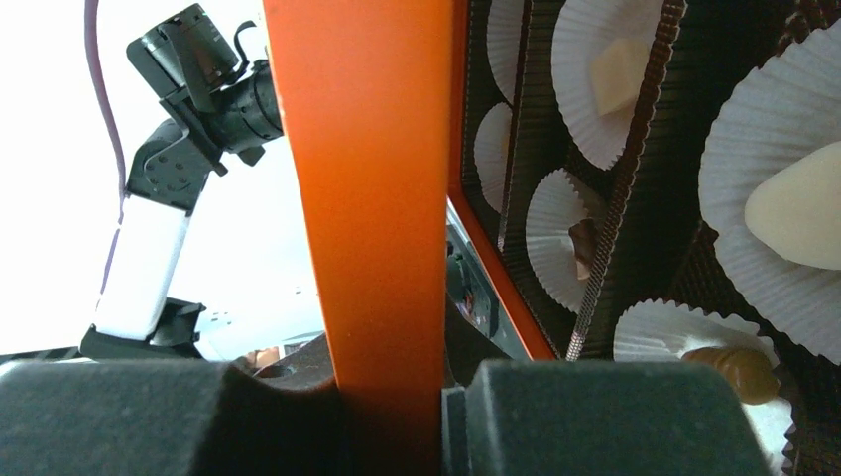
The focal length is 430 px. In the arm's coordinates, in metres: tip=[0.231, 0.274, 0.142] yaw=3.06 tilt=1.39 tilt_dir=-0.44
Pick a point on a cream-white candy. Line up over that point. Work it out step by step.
Cream-white candy: pixel (617, 66)
Spot straight below the gripper: (708, 254)
Error right in the image ≈ -0.068 m
Error up in the image ≈ 0.061 m
Image right, in the arm's axes = (cos(yaw), sin(yaw)) = (cos(3.06), sin(3.06)) = (-0.997, 0.082)
Image up, in the arm's axes = (-sin(yaw), cos(yaw)) = (-0.082, -0.997)
Move = error right × image right + error up × image up = -0.068 × (-0.997, 0.082) + 0.061 × (-0.082, -0.997) = (0.063, -0.066) m
Target = tip + move = (0.231, 0.274) + (0.063, -0.066) = (0.294, 0.208) m
Distance to move = √(0.063² + (-0.066)²) = 0.091 m
Lined up to begin with (within 0.02 m)? 0.091 ≥ 0.02, so no
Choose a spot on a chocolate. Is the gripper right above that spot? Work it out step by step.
Chocolate: pixel (743, 364)
Spot straight below the gripper: (708, 254)
Error right in the image ≈ 0.033 m
Error up in the image ≈ -0.025 m
Image right, in the arm's axes = (cos(yaw), sin(yaw)) = (cos(3.06), sin(3.06)) = (-0.997, 0.082)
Image up, in the arm's axes = (-sin(yaw), cos(yaw)) = (-0.082, -0.997)
Move = error right × image right + error up × image up = 0.033 × (-0.997, 0.082) + (-0.025) × (-0.082, -0.997) = (-0.031, 0.028) m
Target = tip + move = (0.231, 0.274) + (-0.031, 0.028) = (0.200, 0.302) m
Distance to move = √((-0.031)² + 0.028²) = 0.042 m
Lined up (within 0.02 m)? 0.042 ≥ 0.02, so no
